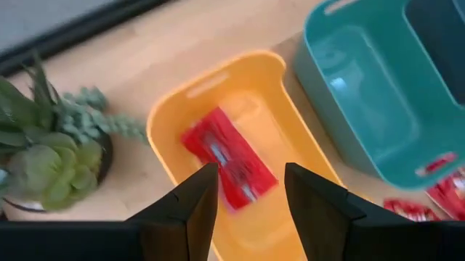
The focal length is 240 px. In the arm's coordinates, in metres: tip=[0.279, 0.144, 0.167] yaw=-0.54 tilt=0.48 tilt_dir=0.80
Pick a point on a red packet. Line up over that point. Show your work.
Red packet: pixel (229, 157)
Spot straight below the gripper: (228, 166)
Offset right in the image ≈ 0.001 m
Offset up in the image ≈ 0.010 m
Image right, in the arm's axes = (cos(yaw), sin(yaw)) = (cos(-0.54), sin(-0.54)) = (0.858, -0.514)
Image up, in the arm's axes = (-sin(yaw), cos(yaw)) = (0.514, 0.858)
Move = offset right * image right + offset up * image up = 0.001 * (0.858, -0.514) + 0.010 * (0.514, 0.858) = (0.006, 0.008) m
Target = tip + move = (0.279, 0.144) + (0.006, 0.008) = (0.285, 0.152) m
Length of the move = sqrt(0.006^2 + 0.008^2) = 0.010 m
Already lined up (within 0.02 m)? 0.010 < 0.02, so yes
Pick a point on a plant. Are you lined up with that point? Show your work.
Plant: pixel (51, 138)
Spot straight below the gripper: (228, 166)
Offset right in the image ≈ -0.156 m
Offset up in the image ≈ 0.027 m
Image right, in the arm's axes = (cos(yaw), sin(yaw)) = (cos(-0.54), sin(-0.54)) = (0.858, -0.514)
Image up, in the arm's axes = (-sin(yaw), cos(yaw)) = (0.514, 0.858)
Move = offset right * image right + offset up * image up = -0.156 * (0.858, -0.514) + 0.027 * (0.514, 0.858) = (-0.120, 0.103) m
Target = tip + move = (0.279, 0.144) + (-0.120, 0.103) = (0.159, 0.247) m
Length of the move = sqrt((-0.120)^2 + 0.103^2) = 0.158 m
Lined up (within 0.02 m)? 0.158 >= 0.02, so no
